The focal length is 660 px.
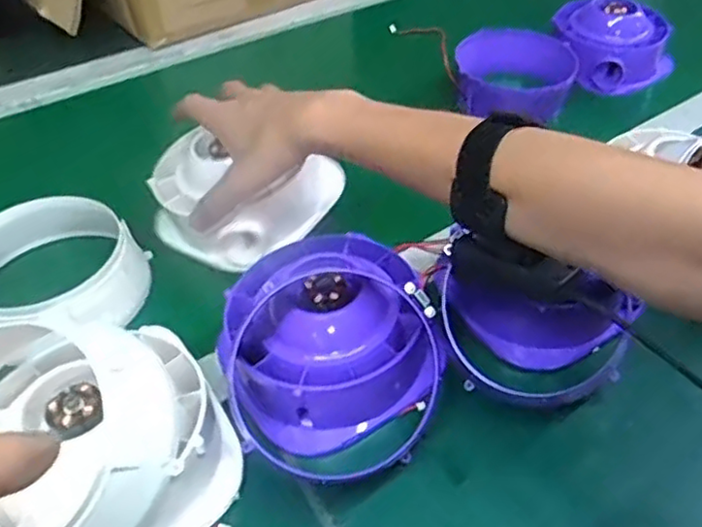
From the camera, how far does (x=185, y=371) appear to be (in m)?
0.419

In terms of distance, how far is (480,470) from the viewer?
41.1 centimetres

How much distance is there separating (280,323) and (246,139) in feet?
0.436

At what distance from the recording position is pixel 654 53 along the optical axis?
0.685m

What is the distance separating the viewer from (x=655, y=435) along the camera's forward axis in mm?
407

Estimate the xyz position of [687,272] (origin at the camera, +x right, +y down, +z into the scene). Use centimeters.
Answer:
(14.3, 0.4, 26.7)

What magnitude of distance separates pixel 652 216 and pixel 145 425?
0.263 m

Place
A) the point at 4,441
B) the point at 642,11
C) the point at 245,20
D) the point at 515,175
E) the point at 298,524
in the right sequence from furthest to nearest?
the point at 245,20 > the point at 642,11 > the point at 298,524 > the point at 515,175 > the point at 4,441

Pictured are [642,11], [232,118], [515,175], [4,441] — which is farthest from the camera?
[642,11]

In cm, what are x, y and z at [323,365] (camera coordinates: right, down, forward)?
(-1.5, 6.1, 41.6)

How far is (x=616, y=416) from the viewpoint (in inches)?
16.38

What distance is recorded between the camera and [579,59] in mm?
670

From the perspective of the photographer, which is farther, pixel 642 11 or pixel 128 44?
pixel 128 44

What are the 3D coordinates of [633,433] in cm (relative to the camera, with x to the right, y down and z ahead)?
(18.0, 10.8, 41.1)

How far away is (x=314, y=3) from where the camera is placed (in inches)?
32.95

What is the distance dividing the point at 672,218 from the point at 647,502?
0.208 m

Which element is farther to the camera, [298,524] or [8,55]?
[8,55]

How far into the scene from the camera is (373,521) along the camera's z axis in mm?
392

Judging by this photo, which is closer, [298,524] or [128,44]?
[298,524]

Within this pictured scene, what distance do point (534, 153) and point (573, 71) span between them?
40.7cm

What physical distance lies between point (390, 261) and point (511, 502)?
0.175 meters

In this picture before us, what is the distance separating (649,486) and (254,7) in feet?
2.211

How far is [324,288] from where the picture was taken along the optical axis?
430 millimetres
